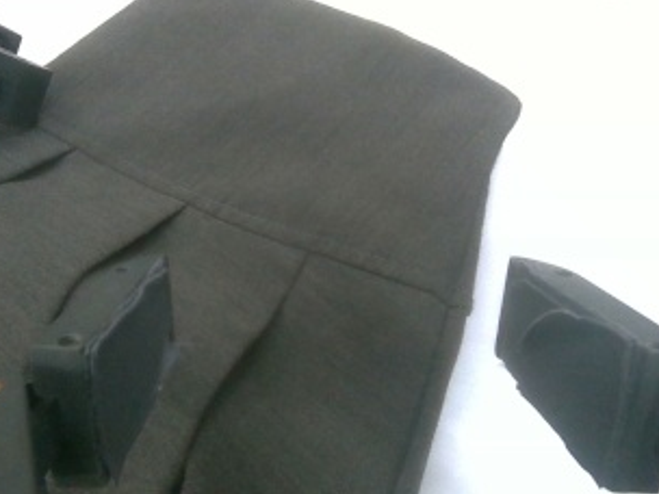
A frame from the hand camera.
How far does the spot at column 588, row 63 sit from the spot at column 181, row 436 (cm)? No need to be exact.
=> Roughly 25 cm.
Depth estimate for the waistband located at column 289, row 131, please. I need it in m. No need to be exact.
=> Somewhere near 0.22 m.
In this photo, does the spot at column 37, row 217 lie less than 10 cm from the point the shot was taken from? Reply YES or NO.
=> NO.
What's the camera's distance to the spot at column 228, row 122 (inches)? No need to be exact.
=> The spot at column 228, row 122 sits about 9 in away.
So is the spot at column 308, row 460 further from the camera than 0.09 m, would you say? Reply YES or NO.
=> YES.
